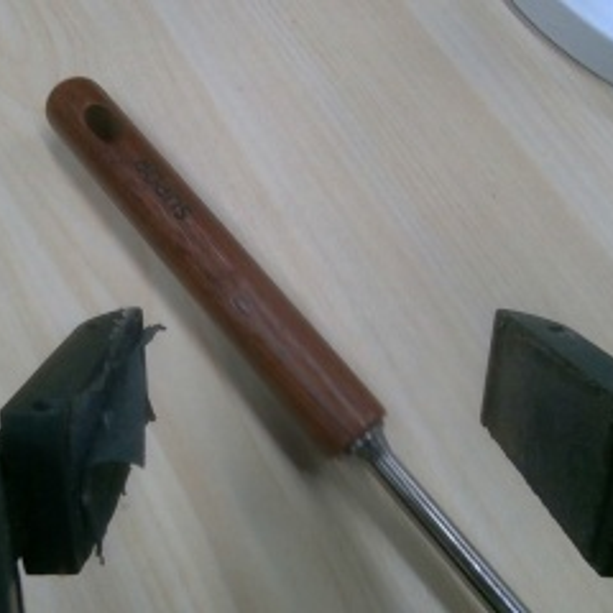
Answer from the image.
### For my lab report, what is the width of the handle?
(A) 1.1in (B) 3.7in (C) 2.0in (D) 0.6in
D

### What's the distance to the handle from the camera position?
(A) 10.2in (B) 14.5in (C) 7.1in (D) 5.0in
D

